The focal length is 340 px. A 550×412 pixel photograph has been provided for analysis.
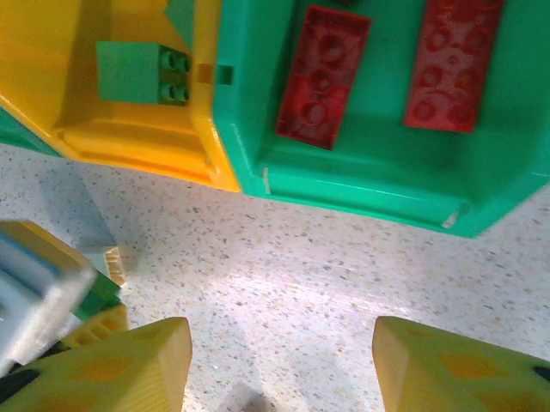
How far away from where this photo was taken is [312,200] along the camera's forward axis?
175 mm

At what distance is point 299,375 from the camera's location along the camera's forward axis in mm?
244

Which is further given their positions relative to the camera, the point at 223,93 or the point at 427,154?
the point at 427,154

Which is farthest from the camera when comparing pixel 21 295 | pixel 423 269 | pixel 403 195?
pixel 423 269

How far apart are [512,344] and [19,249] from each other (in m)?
0.255

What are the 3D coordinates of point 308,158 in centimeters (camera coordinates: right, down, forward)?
(1.7, -2.7, 17.5)

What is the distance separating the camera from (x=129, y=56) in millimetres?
181

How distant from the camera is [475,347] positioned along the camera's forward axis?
71 mm

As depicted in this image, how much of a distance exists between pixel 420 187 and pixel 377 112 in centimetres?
5.4

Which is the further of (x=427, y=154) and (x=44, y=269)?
(x=427, y=154)

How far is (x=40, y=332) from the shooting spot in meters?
0.127

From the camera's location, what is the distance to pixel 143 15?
20.7 cm

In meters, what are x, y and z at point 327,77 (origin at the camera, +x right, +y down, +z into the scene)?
(0.026, -0.066, 0.167)

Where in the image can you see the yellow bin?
(129,129)

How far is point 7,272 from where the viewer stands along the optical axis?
4.56 inches

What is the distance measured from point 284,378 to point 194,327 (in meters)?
0.078

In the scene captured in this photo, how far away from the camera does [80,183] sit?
0.255 metres

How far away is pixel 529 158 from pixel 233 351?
224mm
